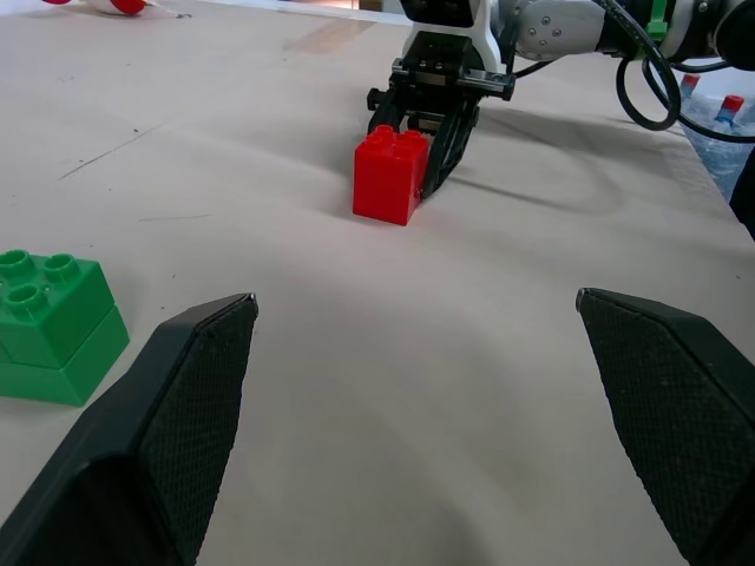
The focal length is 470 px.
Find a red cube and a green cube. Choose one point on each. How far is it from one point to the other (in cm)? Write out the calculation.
Red cube: at (389, 176), depth ≈ 24.1 cm
Green cube: at (53, 324), depth ≈ 13.8 cm
Gap across the image ≈ 12.4 cm
Depth gap = 24.1 - 13.8 = 10.3 cm
Total distance = sqrt(gap across the image^2 + depth gap^2) = sqrt(12.4^2 + 10.3^2) = 16.1 cm
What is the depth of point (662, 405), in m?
0.07
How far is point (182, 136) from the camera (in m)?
0.33
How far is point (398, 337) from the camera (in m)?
0.18
